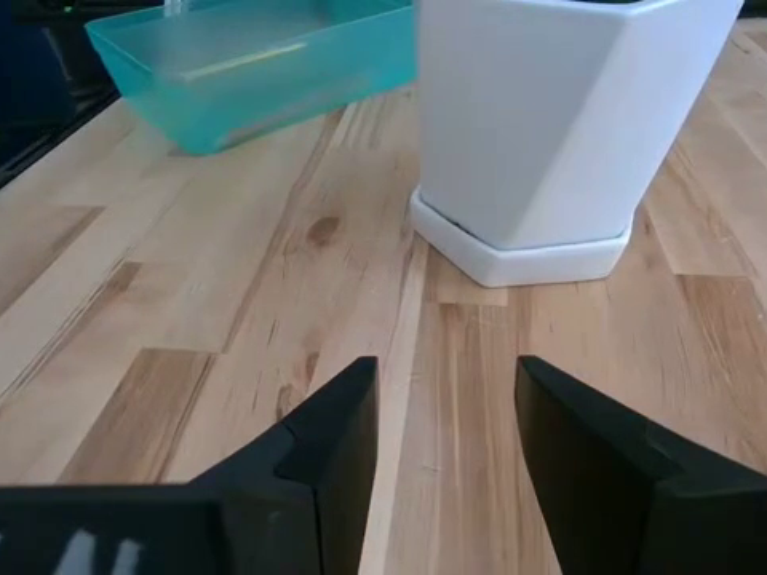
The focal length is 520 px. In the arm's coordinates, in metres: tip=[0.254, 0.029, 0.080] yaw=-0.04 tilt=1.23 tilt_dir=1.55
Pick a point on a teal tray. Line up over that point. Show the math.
Teal tray: at (229, 69)
Spot straight below the gripper: (447, 569)
Gap right in the image ≈ -0.139 m
Gap up in the image ≈ 0.312 m
Image right, in the arm's axes = (cos(yaw), sin(yaw)) = (cos(-0.04), sin(-0.04)) = (0.999, -0.040)
Image up, in the arm's axes = (-sin(yaw), cos(yaw)) = (0.040, 0.999)
Move = gap right * image right + gap up * image up = -0.139 * (0.999, -0.040) + 0.312 * (0.040, 0.999) = (-0.126, 0.317) m
Goal = tip + move = (0.254, 0.029) + (-0.126, 0.317) = (0.128, 0.346) m
Distance to move = sqrt((-0.126)^2 + 0.317^2) = 0.341 m
Lined up already (within 0.02 m)? 0.341 >= 0.02, so no
